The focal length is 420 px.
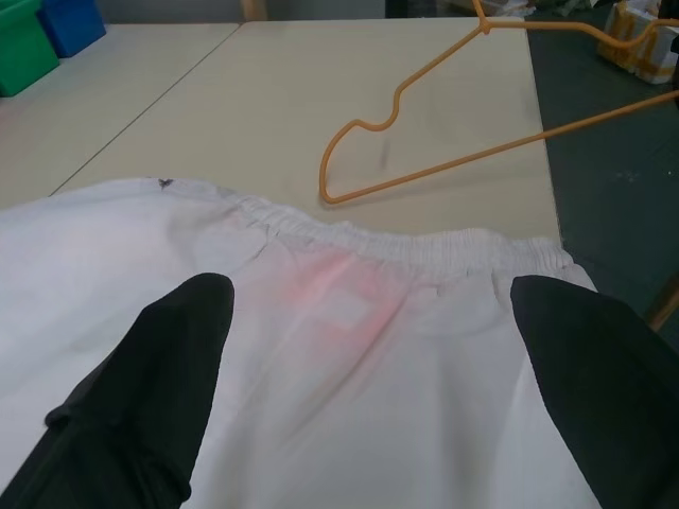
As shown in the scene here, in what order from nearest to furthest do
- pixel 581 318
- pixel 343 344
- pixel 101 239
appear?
pixel 581 318 → pixel 343 344 → pixel 101 239

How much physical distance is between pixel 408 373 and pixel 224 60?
0.481 m

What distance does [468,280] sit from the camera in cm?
22.9

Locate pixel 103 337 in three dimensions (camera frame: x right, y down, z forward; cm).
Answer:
(-11.5, 4.1, 20.6)

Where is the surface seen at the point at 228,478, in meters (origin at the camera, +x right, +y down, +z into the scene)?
(-0.040, 0.084, 0.156)

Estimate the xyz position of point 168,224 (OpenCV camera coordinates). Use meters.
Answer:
(-0.104, -0.019, 0.259)

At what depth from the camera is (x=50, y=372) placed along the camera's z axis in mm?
194

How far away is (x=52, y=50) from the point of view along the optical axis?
0.559m

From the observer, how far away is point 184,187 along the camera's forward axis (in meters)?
0.283

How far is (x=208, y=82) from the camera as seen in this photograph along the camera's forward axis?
479 millimetres

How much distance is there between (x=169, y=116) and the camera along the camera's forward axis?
428 millimetres

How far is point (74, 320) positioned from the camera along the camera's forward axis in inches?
8.39

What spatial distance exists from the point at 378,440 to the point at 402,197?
17.1cm

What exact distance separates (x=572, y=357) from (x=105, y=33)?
2.632 ft

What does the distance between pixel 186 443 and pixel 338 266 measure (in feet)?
0.563

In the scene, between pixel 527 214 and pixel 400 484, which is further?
pixel 527 214

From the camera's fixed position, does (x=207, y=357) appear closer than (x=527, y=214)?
Yes

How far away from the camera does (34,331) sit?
0.210 meters

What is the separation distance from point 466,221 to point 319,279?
0.106 m

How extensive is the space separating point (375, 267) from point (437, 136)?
0.160 m

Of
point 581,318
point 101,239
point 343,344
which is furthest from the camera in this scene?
point 101,239

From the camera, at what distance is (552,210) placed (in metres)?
0.270

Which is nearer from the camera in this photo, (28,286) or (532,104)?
(28,286)
